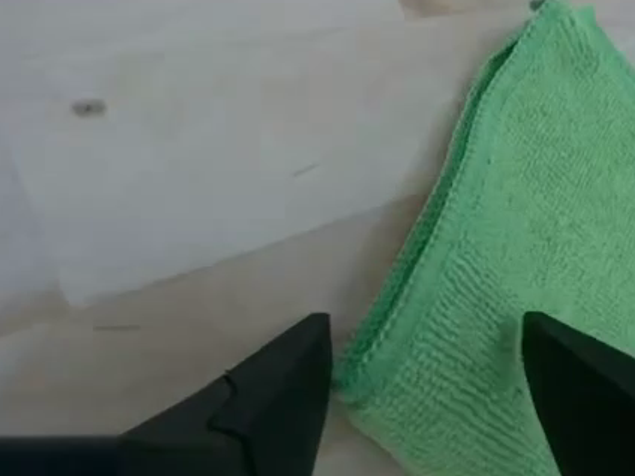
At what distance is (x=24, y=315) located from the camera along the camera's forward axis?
0.306ft

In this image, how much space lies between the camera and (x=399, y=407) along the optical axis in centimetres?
10.7

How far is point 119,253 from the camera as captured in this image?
0.327ft

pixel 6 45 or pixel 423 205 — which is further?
pixel 423 205

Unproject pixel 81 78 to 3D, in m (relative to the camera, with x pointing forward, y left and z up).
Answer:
(0.103, 0.046, 0.031)

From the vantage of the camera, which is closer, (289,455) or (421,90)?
(289,455)

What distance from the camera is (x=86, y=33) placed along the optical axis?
105mm

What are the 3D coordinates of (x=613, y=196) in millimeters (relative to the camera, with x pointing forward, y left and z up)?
(142, -93, 13)

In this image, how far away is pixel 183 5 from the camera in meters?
0.112

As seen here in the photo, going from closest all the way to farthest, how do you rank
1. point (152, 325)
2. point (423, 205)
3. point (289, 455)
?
point (289, 455) → point (152, 325) → point (423, 205)

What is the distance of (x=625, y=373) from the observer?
68mm

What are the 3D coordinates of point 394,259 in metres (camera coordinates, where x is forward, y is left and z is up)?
(0.118, -0.019, -0.005)

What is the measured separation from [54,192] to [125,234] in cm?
1.4

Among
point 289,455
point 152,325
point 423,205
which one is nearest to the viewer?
point 289,455

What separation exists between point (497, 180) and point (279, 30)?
67 millimetres

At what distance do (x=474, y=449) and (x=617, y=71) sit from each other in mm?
129

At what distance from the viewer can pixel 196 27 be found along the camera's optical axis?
0.112 meters

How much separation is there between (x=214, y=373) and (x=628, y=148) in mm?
142

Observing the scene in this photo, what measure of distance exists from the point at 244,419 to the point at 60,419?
48 millimetres

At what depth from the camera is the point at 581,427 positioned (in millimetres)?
74

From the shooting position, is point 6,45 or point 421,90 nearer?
point 6,45

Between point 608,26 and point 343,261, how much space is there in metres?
0.135

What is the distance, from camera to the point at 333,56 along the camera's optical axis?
0.122m
